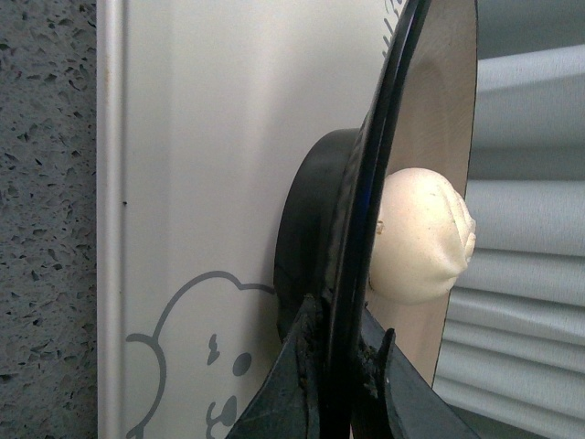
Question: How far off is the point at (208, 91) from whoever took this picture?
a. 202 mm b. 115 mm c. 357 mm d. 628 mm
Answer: b.

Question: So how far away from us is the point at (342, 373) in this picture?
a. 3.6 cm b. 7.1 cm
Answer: b.

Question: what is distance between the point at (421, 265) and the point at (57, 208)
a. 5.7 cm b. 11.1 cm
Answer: b.

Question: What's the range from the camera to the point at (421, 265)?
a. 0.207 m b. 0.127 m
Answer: b.

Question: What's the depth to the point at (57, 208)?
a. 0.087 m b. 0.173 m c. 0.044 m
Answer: a.

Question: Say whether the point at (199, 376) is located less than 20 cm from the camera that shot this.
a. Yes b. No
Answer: a.

